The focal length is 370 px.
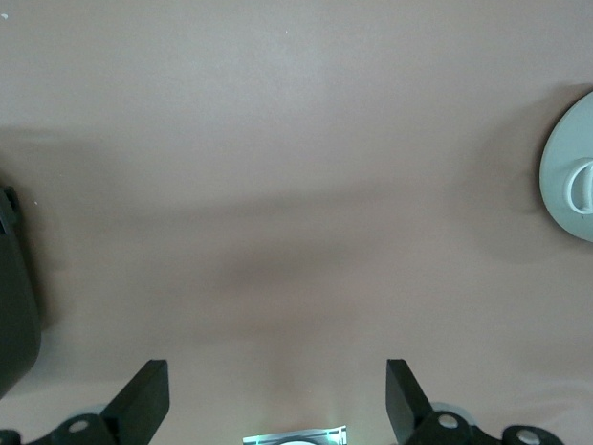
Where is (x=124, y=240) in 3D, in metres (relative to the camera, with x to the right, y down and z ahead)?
(-0.263, 0.028, 0.570)

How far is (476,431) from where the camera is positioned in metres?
0.10

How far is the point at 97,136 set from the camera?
0.53 m

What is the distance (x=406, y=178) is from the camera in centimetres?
57.1

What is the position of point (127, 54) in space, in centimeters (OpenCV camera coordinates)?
(-22.8, -22.7, 50.2)

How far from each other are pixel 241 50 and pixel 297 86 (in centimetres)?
9.0

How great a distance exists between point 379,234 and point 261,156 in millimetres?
222

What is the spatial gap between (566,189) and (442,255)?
196mm

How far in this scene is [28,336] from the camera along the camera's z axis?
533 millimetres

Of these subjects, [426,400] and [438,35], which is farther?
[438,35]

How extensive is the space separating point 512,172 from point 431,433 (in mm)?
583

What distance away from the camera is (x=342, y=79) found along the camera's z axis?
52.7 cm

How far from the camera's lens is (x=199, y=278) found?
0.59 meters

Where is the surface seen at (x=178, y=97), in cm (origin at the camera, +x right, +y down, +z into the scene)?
(-16.5, -17.5, 52.0)

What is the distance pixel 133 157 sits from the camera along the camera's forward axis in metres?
0.54

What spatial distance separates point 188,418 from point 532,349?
0.64 metres

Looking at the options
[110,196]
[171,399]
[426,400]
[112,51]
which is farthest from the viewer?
[171,399]

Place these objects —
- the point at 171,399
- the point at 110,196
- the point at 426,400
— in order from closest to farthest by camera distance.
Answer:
the point at 426,400 < the point at 110,196 < the point at 171,399

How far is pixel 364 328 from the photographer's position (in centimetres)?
63.6

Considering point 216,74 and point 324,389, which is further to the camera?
point 324,389

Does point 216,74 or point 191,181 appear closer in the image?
point 216,74

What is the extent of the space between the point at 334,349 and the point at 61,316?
17.84 inches

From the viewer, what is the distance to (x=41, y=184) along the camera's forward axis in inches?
21.29
